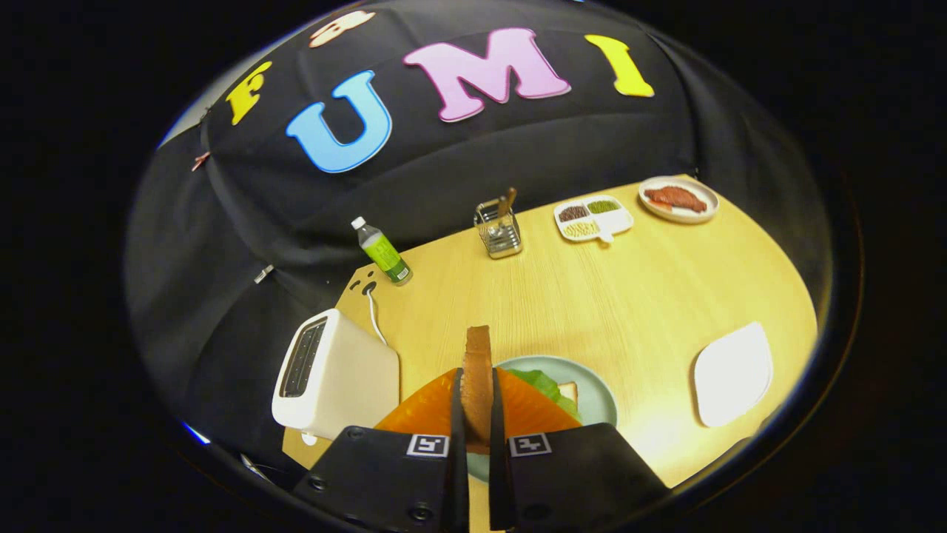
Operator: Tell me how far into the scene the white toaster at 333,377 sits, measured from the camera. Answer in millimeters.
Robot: 212
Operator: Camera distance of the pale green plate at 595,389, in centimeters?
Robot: 22.6
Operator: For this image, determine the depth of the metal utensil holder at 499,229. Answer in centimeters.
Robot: 46.4
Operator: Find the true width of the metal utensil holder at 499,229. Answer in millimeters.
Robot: 79
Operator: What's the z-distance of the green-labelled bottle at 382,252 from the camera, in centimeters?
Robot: 54.0
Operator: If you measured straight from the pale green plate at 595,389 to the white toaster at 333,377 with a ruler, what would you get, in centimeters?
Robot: 29.7
